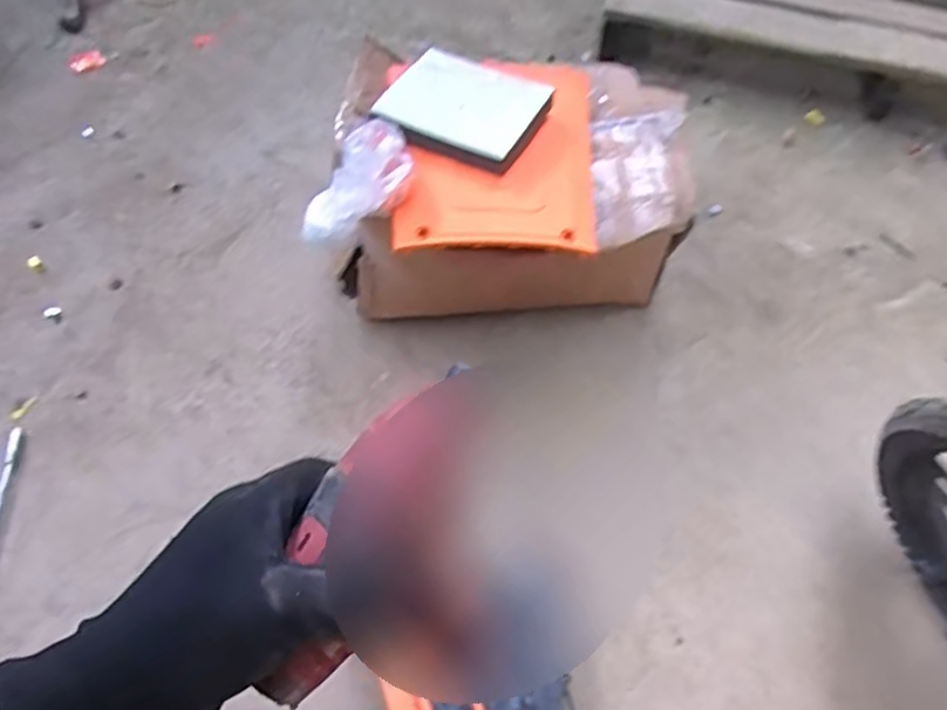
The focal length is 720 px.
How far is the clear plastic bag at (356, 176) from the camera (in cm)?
81.0
